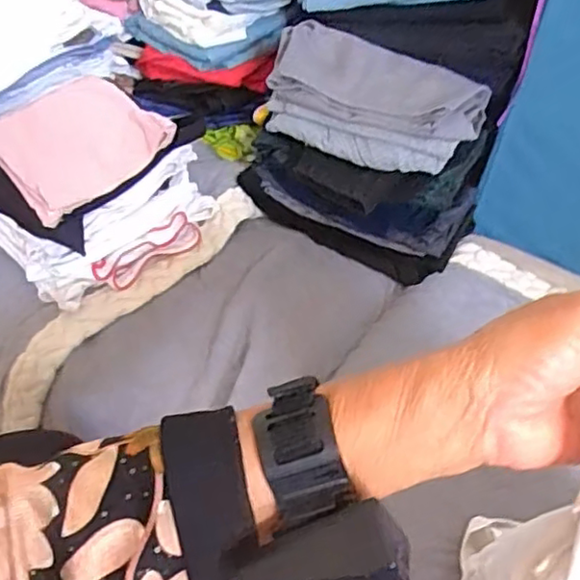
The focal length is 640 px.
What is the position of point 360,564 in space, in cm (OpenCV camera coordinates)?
(2.8, 10.9, 25.6)

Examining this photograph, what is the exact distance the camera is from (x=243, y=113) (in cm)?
90.3

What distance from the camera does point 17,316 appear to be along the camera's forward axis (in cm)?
70.7

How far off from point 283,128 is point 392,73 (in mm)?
141

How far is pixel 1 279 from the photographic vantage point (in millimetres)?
743

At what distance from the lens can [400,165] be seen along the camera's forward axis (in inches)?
27.97

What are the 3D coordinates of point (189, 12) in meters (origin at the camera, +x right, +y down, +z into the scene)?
(-0.134, -0.374, 0.875)

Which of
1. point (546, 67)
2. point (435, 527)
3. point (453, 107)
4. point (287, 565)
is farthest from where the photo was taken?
point (546, 67)

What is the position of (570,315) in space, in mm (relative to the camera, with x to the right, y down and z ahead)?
(118, 11, 270)

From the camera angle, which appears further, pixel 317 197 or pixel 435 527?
pixel 317 197

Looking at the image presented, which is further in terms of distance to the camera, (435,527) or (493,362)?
(435,527)

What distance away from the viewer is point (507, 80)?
76.9cm

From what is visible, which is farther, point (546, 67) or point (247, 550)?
point (546, 67)

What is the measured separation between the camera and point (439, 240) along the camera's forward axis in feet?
2.47

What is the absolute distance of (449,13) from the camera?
770 mm

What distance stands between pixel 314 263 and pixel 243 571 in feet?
1.72

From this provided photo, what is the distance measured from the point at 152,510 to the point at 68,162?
506 millimetres

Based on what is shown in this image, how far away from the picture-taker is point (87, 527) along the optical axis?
0.27m

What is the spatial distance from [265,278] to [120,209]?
0.18m

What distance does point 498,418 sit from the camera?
0.28m

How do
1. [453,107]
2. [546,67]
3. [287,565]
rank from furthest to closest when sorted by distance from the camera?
[546,67], [453,107], [287,565]

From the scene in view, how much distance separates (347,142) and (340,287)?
0.538ft

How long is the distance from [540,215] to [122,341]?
54.1cm
